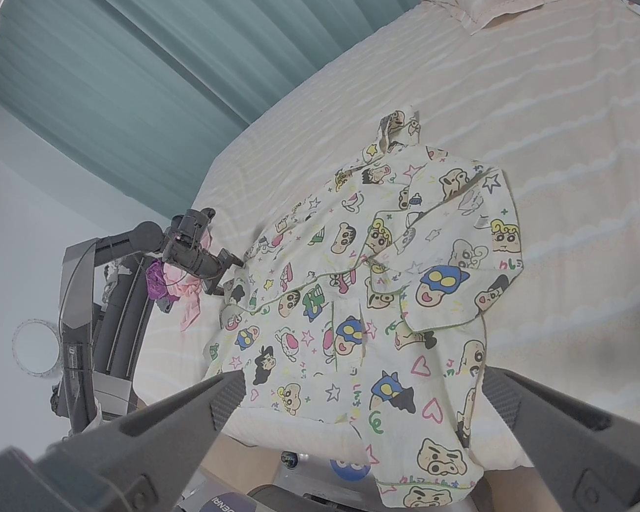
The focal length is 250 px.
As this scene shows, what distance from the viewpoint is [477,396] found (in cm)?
18.4

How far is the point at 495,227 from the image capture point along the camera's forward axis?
238mm

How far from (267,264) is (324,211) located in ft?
0.516

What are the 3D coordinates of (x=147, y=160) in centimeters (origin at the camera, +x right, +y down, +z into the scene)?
(-156.2, -81.9, 199.5)

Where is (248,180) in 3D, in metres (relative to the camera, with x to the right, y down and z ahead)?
(-0.255, -0.263, 0.878)

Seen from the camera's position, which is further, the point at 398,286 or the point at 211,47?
the point at 211,47

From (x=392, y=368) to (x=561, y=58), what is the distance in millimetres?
564

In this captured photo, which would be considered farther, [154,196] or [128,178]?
[154,196]

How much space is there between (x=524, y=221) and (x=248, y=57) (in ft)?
5.630

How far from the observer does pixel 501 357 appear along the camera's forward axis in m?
0.186

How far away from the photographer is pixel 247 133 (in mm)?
1354

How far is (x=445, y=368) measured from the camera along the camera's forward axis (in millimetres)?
211

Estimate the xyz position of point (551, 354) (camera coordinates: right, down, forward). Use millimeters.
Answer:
(195, 88, 156)

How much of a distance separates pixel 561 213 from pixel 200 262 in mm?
608

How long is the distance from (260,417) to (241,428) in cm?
7.6

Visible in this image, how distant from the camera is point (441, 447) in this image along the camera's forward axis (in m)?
0.181

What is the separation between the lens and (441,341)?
225mm

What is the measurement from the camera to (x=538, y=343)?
0.168 meters

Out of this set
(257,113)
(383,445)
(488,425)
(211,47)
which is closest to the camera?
(488,425)

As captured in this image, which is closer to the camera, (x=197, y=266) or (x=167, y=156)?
(x=197, y=266)

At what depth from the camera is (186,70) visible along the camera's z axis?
52.75 inches

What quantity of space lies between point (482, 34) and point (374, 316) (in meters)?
0.672

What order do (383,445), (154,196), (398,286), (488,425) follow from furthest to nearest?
(154,196)
(398,286)
(383,445)
(488,425)
